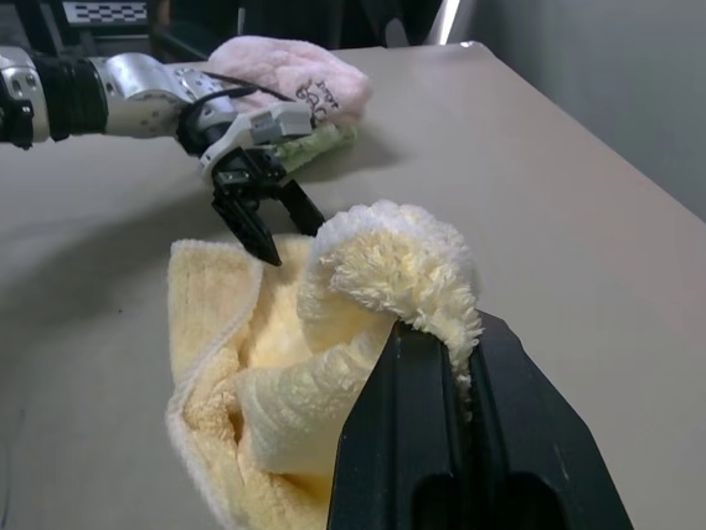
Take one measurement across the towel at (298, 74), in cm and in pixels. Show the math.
True span ~ 15.8 cm
Edges: (227, 41), (364, 105)
Span in pixels = sqrt((364 - 227)**2 + (105 - 41)**2) = 151 px
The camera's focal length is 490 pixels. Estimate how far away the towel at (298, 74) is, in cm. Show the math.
Distance = focal length * true span / span in pixels = 490 * 15.8 / 151 = 51.3 cm
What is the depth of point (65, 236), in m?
0.42
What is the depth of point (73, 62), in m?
0.36
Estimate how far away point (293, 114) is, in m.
0.41
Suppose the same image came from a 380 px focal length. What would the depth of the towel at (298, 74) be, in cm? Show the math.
Distance = focal length * true span / span in pixels = 380 * 15.8 / 151 = 39.8 cm
